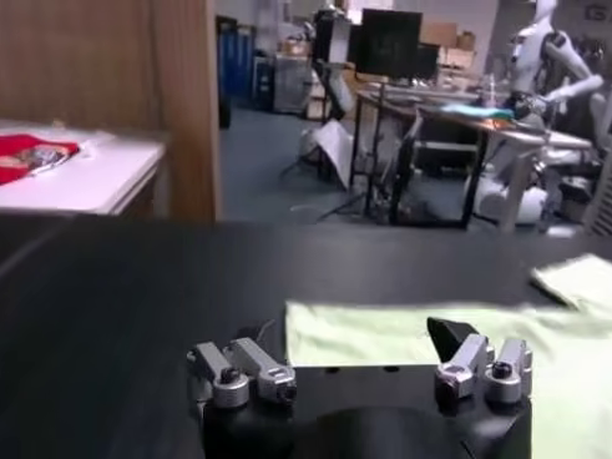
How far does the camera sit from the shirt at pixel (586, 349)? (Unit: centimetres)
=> approx. 38 cm
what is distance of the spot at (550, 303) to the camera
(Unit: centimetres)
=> approx. 47 cm
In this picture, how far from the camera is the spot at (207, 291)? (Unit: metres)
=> approx. 0.45 m
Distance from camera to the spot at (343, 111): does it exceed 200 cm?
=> yes
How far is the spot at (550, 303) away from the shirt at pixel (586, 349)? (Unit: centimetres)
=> approx. 9 cm
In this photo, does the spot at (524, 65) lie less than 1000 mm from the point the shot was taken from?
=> no
